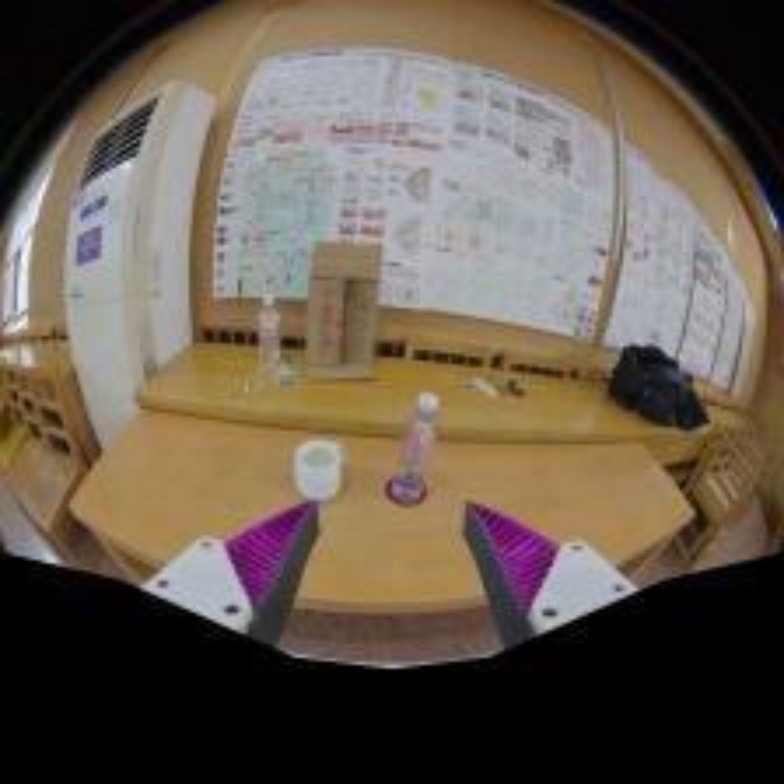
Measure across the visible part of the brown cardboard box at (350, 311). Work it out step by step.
Actual size: about 21.4 cm
Endpoints: (309, 311), (376, 311)
Size in pixels = 376 - 309 = 67 px
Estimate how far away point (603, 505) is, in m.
0.615
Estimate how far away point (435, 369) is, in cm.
111.9
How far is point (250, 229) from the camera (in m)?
0.933
